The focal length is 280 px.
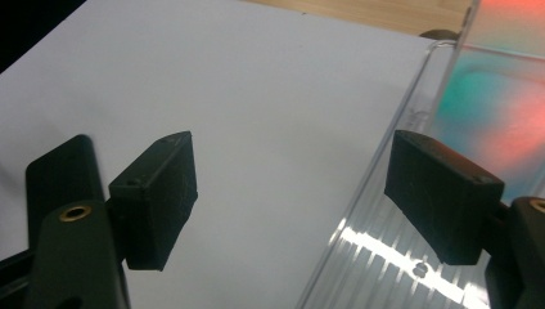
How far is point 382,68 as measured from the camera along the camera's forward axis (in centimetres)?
27.2

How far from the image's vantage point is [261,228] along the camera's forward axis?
0.735ft

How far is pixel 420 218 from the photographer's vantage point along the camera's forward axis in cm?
8.3

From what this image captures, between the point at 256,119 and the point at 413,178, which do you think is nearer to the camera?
the point at 413,178

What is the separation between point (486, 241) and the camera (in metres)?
0.07

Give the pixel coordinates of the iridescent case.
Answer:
(501, 97)

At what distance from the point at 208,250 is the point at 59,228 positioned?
0.566 feet

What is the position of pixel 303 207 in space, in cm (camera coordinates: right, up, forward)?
(2.6, -4.3, 22.4)

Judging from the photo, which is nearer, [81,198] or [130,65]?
[81,198]

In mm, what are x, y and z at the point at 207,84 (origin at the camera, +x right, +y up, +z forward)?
(-74, 80, 319)

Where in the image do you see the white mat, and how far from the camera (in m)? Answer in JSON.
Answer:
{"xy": [225, 83], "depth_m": 0.313}

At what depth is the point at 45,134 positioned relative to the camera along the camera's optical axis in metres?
0.34

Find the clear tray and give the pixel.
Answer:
[386,213]

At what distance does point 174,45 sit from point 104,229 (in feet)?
1.18

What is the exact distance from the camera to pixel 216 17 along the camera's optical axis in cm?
37.8

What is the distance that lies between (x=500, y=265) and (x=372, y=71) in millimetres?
241

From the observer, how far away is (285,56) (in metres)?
0.31

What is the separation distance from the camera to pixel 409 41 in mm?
280

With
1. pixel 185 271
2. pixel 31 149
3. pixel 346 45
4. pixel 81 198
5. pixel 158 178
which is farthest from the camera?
pixel 31 149
